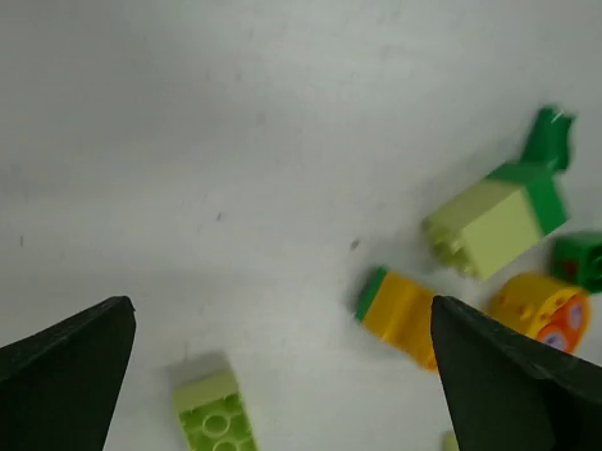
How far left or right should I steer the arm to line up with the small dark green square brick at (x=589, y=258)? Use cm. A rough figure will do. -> Something like 17 cm right.
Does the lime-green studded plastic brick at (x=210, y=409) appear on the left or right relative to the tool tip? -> Left!
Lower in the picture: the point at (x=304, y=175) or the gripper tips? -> The gripper tips are lower in the picture.
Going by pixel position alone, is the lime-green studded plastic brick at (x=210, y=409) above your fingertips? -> No.
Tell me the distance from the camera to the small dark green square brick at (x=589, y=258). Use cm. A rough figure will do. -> I'd say 28 cm.
